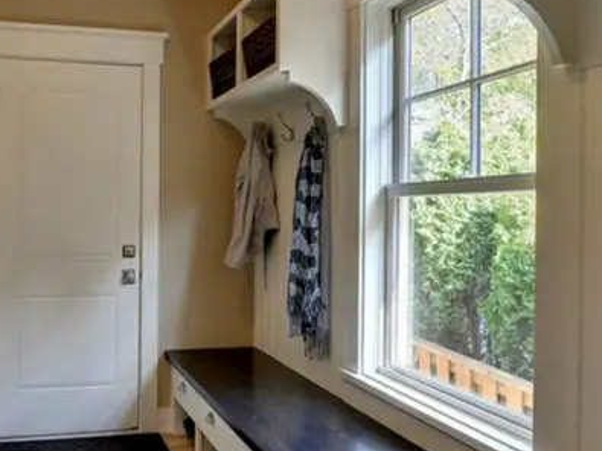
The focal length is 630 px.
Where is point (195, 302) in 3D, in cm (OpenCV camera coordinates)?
(-61, 43, 348)

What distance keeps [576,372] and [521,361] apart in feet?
0.91

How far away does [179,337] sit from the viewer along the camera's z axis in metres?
3.44

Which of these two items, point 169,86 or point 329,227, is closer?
point 329,227

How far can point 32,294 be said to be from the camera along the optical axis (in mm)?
3071

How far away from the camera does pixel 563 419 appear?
168 cm

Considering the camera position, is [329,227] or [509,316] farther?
[329,227]

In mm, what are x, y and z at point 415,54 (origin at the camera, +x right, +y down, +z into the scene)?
(383, -630, 2433)

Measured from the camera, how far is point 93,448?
3.06 metres

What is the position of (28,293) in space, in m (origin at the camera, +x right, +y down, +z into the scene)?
(-1.44, 0.36, 3.06)

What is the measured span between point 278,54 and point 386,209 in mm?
728

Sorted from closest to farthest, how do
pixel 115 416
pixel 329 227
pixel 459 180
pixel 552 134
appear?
pixel 552 134 < pixel 459 180 < pixel 329 227 < pixel 115 416

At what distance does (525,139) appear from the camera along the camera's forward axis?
1.90 metres

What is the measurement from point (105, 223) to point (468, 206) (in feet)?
6.19

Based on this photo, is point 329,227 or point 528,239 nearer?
point 528,239

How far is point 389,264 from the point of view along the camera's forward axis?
2.51 m

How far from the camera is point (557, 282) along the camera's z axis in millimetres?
1701

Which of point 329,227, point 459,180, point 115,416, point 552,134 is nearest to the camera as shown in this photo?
point 552,134

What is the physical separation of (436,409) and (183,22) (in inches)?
93.2

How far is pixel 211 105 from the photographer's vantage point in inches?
128

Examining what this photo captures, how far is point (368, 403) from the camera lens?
7.99 feet

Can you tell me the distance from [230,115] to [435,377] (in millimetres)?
1731

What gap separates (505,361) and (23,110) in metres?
2.45
